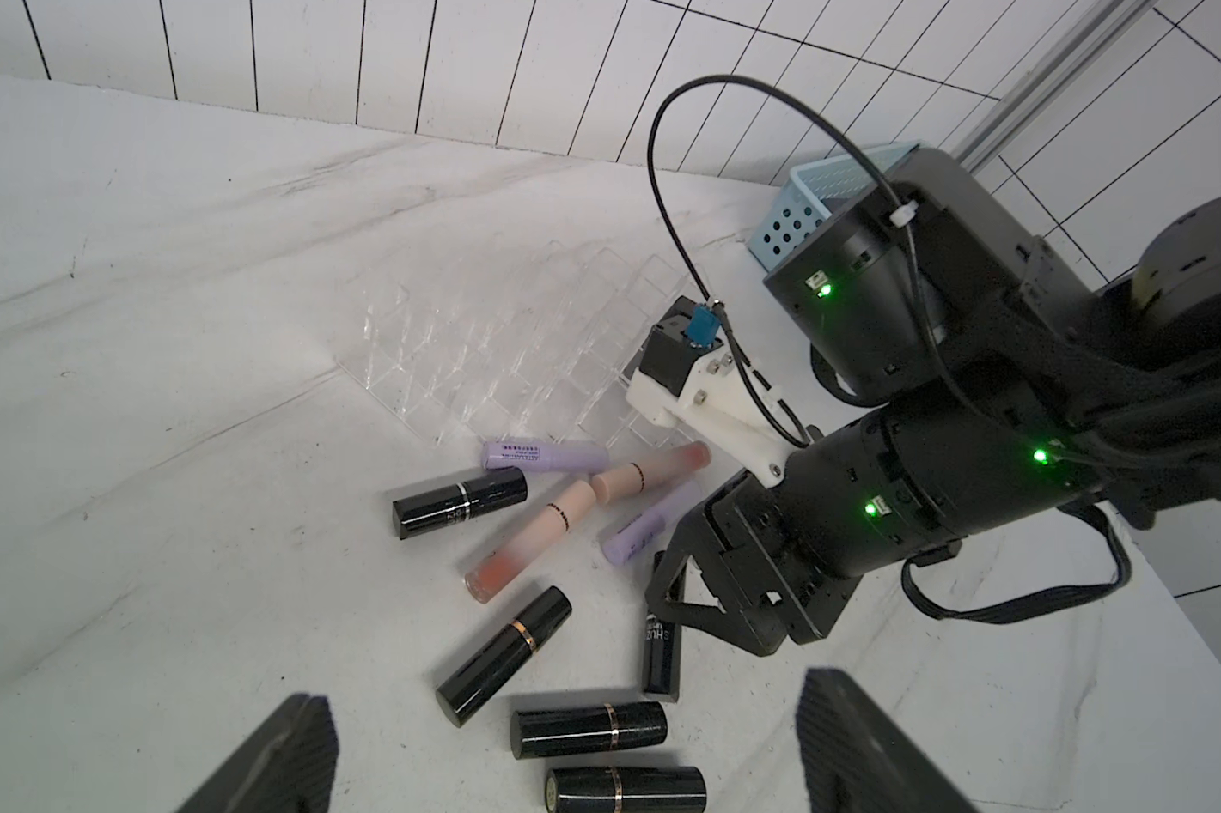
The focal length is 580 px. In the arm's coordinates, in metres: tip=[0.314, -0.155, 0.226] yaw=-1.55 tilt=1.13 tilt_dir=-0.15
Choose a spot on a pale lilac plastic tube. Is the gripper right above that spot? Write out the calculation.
Pale lilac plastic tube: pixel (627, 540)
Where the gripper would land: (367, 789)
Gap right in the image ≈ 0.132 m
Gap up in the image ≈ 0.119 m
Image right, in the arm's axes = (cos(yaw), sin(yaw)) = (cos(-1.55), sin(-1.55)) = (0.021, -1.000)
Image up, in the arm's axes = (-sin(yaw), cos(yaw)) = (1.000, 0.021)
Move = gap right · image right + gap up · image up = 0.132 · (0.021, -1.000) + 0.119 · (1.000, 0.021) = (0.122, -0.130) m
Goal = tip + move = (0.314, -0.155) + (0.122, -0.130) = (0.436, -0.285) m
Distance to move = √(0.122² + (-0.130)²) = 0.178 m
Lined up (within 0.02 m)? 0.178 ≥ 0.02, so no
